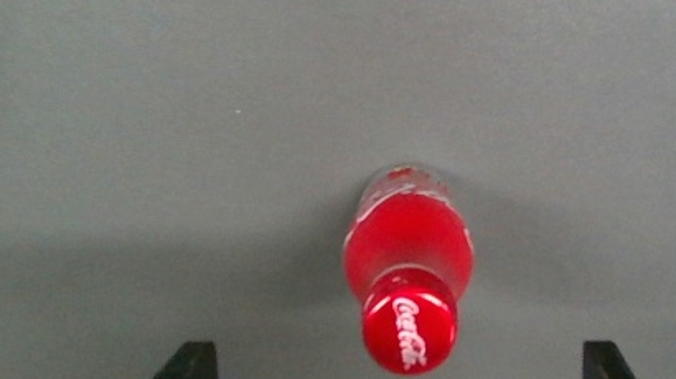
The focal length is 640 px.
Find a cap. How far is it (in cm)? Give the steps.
Position in the image: (409, 308)
Opposite edges: (409, 266), (409, 374)
Span in the image = 374 - 266 = 108 px
True span ≈ 3.0 cm
Distance from the camera = focal length × true span / span in the image = 640 × 3.0 / 108 = 17.8 cm
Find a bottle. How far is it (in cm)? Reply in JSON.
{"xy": [409, 246], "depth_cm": 20.9}
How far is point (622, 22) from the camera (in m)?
0.355
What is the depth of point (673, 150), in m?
0.361
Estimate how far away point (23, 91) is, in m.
0.343
